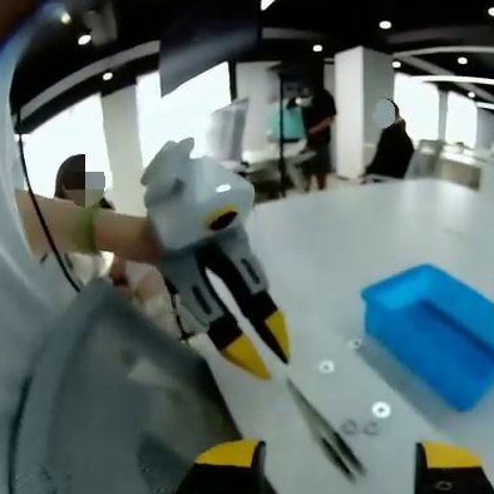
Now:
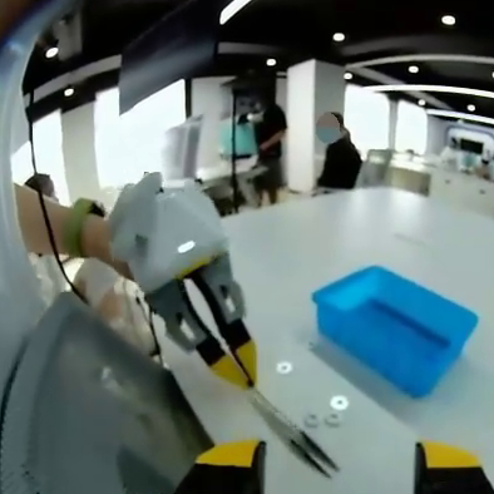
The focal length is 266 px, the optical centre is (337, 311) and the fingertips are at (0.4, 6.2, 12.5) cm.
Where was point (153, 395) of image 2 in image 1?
[186, 388]
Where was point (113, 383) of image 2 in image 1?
[144, 374]
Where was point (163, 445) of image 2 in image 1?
[195, 440]
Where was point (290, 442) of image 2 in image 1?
[323, 443]
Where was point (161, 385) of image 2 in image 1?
[194, 378]
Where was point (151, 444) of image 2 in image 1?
[182, 437]
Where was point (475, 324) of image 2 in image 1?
out of view
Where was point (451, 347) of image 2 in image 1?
out of view
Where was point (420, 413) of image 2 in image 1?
[462, 426]
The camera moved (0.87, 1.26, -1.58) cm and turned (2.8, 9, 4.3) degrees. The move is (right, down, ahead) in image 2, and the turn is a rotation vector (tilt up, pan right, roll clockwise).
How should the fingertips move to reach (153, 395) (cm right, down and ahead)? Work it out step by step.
In image 1: (186, 388)
Lens distortion: too large to triangulate
Depth by eye ≈ 22.3 cm
Right of the camera ≈ -19.5 cm
Down from the camera ≈ 8.9 cm
From the fingertips = (right, down, depth) - fingertips = (-19.5, 8.9, 22.3) - (0.4, 6.2, 12.5) = (-19.9, 2.7, 9.8) cm
Would the fingertips close on that exact spot? no
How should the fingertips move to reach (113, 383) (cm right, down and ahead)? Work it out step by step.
In image 1: (144, 374)
Lens distortion: too large to triangulate
Depth by eye ≈ 18.1 cm
Right of the camera ≈ -21.5 cm
Down from the camera ≈ 6.8 cm
From the fingertips = (right, down, depth) - fingertips = (-21.5, 6.8, 18.1) - (0.4, 6.2, 12.5) = (-21.9, 0.6, 5.6) cm
Would the fingertips close on that exact spot? no
